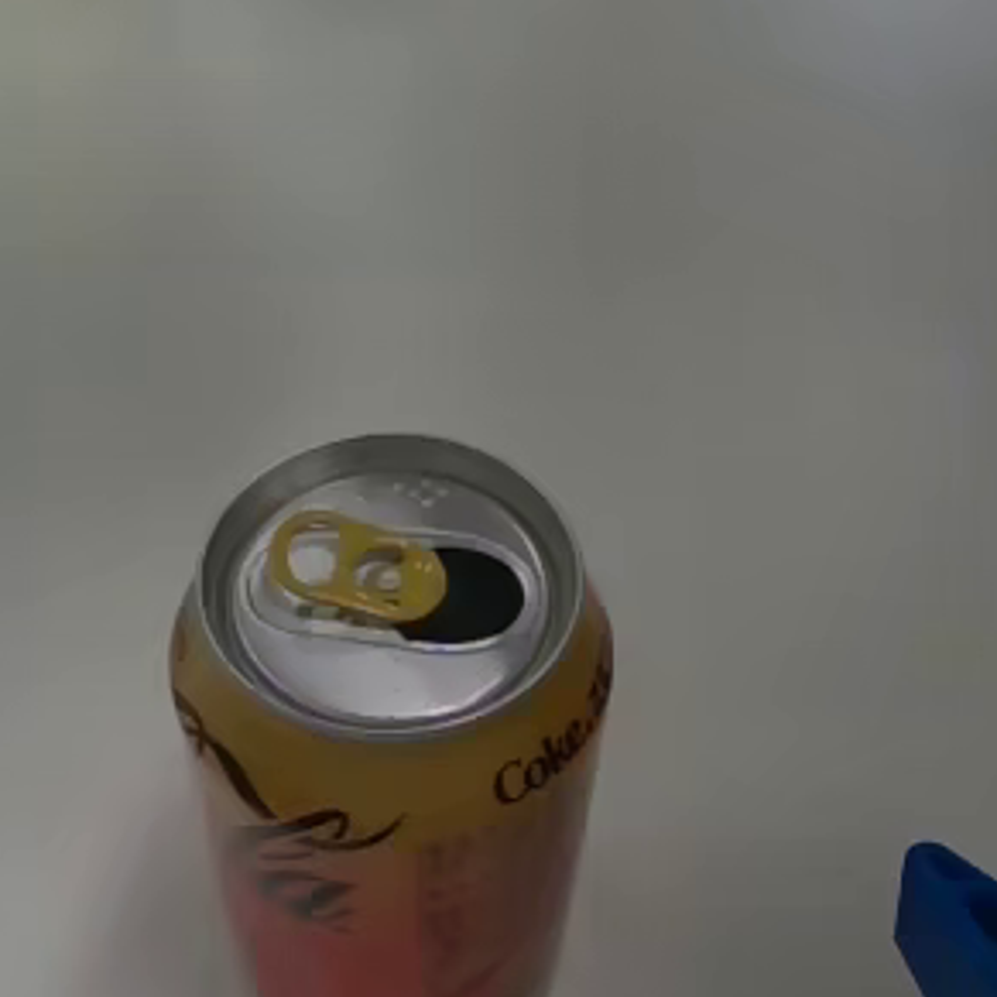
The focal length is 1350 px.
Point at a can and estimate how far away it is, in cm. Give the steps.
Position in the image: (395, 714)
Endpoints: (207, 806), (606, 707)
Span in pixels = sqrt((606 - 207)^2 + (806 - 707)^2) = 411 px
Actual span: about 6.0 cm
Distance = focal length * actual span / span in pixels = 1350 * 6.0 / 411 = 19.7 cm
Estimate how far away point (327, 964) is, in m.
0.22
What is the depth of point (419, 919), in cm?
20.1
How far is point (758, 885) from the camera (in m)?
0.29
